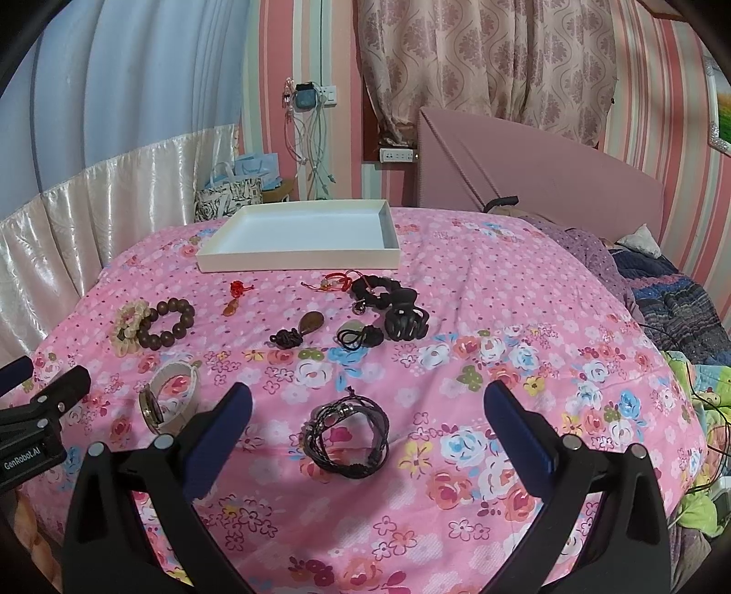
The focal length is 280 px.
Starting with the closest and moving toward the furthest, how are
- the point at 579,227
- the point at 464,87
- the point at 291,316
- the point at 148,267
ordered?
the point at 291,316 < the point at 148,267 < the point at 464,87 < the point at 579,227

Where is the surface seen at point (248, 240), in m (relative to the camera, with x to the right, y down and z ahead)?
(-0.231, -0.117, 0.511)

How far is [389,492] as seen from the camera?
0.170 meters

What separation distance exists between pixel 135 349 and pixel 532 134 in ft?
5.143

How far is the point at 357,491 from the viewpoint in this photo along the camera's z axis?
6.74 inches

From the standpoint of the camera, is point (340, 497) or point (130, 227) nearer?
point (340, 497)

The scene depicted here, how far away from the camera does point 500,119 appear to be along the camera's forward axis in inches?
38.53

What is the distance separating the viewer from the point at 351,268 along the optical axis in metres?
0.423

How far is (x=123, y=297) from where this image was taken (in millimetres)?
339

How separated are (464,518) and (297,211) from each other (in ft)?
2.026

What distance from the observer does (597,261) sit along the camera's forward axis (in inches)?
31.03

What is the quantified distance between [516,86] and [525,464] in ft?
4.809

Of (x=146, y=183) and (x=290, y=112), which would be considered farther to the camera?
(x=290, y=112)

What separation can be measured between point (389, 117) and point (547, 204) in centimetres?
86.7

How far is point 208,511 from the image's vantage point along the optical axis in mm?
143

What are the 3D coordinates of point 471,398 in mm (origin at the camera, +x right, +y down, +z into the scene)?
(97, 91, 236)

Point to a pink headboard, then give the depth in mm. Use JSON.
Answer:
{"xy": [525, 165], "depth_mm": 1056}

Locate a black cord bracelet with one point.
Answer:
[349,436]

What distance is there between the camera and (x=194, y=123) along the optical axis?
0.583 m
